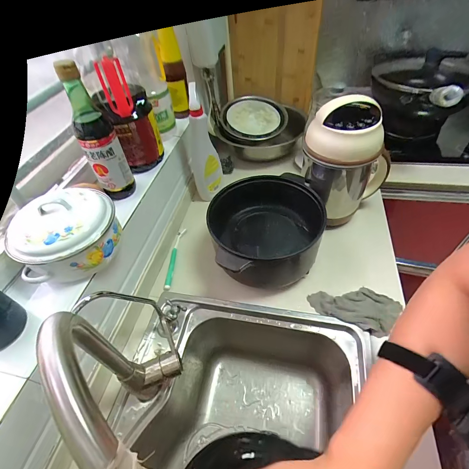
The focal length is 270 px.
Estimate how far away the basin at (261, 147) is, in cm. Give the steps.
Endpoints: (208, 125), (305, 125)
Real size ≈ 35.7 cm
Size in the image = 305 − 208 = 97 px
Depth = focal length × real size / size in the image = 270 × 35.7 / 97 = 99.4 cm
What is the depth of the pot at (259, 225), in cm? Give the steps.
Endpoints: (206, 225), (326, 225)
Real size ≈ 26.9 cm
Size in the image = 326 − 206 = 120 px
Depth = focal length × real size / size in the image = 270 × 26.9 / 120 = 60.5 cm
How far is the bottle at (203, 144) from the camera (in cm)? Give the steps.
Endpoints: (189, 82), (216, 192)
Real size ≈ 31.1 cm
Size in the image = √((216 − 189)² + (192 − 82)²) = 113 px
Depth = focal length × real size / size in the image = 270 × 31.1 / 113 = 74.3 cm
